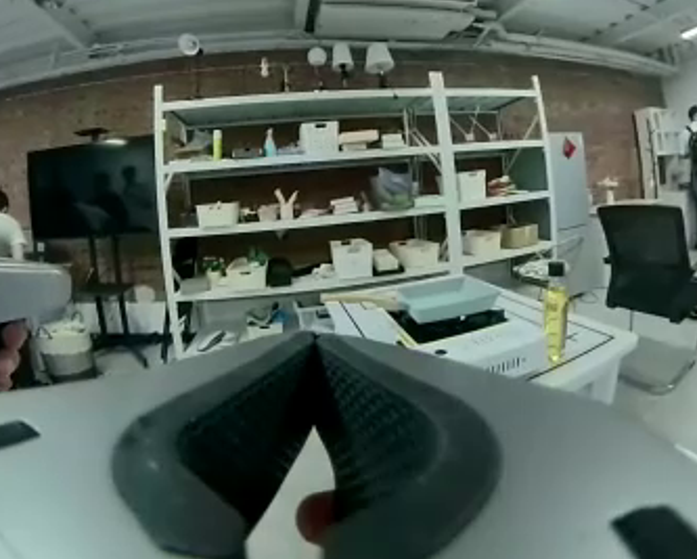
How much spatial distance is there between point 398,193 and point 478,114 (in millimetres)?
1557

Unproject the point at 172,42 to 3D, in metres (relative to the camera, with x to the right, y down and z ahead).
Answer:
(-1.557, -2.004, 1.979)

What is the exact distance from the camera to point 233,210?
6.341 feet

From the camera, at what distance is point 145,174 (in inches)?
77.80

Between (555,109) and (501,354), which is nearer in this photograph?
(501,354)

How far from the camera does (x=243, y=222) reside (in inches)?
81.35

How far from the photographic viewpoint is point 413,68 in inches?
101.18

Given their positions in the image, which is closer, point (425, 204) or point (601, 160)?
point (425, 204)

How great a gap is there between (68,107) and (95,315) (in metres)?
2.006

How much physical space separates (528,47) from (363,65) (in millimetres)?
1819

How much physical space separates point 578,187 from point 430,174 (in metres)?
1.420

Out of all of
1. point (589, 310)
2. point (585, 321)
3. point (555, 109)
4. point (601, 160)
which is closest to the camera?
point (585, 321)

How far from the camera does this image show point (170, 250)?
1987mm

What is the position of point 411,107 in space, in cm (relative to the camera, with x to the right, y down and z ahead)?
(56.8, -141.5, 238.6)

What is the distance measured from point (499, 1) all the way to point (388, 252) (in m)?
2.639

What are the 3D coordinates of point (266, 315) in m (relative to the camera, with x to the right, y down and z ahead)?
(-0.602, 0.280, 2.376)

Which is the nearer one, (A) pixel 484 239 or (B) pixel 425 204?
(B) pixel 425 204

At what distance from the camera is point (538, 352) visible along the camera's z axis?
0.622 m

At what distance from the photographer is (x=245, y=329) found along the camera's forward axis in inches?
98.86

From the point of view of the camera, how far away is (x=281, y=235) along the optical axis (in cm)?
265.9

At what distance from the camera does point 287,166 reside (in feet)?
8.055

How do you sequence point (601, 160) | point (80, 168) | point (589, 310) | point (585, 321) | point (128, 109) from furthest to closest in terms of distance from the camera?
1. point (601, 160)
2. point (589, 310)
3. point (128, 109)
4. point (80, 168)
5. point (585, 321)

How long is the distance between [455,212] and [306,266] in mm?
1207
